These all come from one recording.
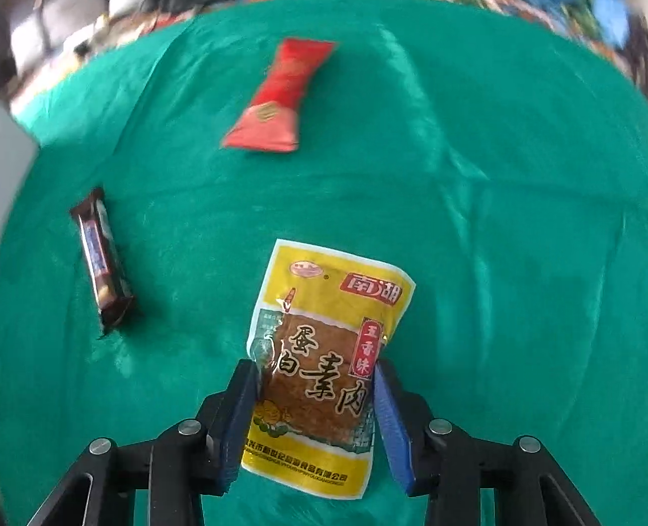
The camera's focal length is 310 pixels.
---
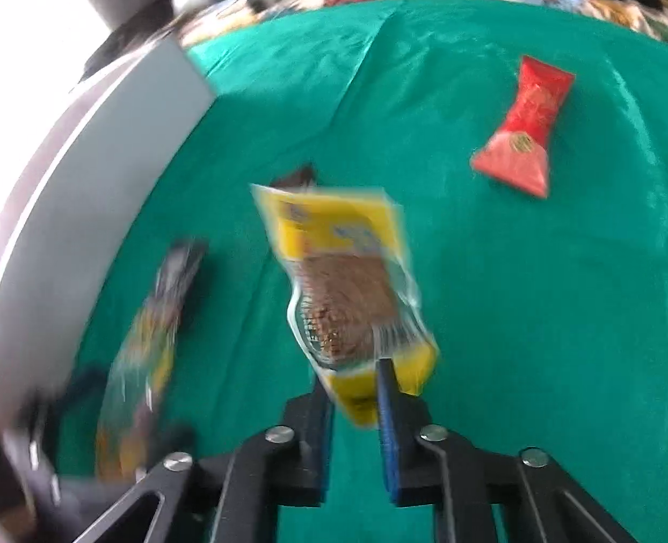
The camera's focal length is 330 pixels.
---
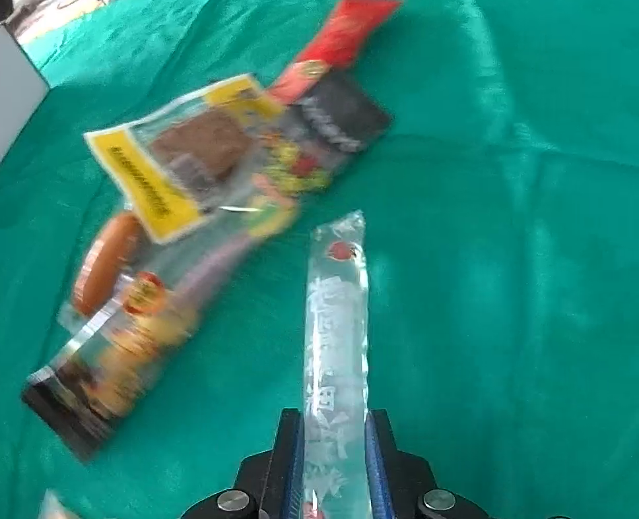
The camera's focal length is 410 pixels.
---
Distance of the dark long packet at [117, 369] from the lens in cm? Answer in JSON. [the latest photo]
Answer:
{"value_cm": 15.0}
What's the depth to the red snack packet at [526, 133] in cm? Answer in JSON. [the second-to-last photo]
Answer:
{"value_cm": 17.5}
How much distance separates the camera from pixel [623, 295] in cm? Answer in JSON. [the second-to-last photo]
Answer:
{"value_cm": 13.2}
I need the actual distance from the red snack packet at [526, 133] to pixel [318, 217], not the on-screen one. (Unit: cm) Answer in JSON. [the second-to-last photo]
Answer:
{"value_cm": 15.5}
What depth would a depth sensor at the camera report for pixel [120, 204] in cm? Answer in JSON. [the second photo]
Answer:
{"value_cm": 26.9}
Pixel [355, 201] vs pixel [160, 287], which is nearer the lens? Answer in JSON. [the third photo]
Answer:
{"value": "pixel [160, 287]"}
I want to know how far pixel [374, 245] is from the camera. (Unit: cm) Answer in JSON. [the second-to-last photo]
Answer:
{"value_cm": 13.0}
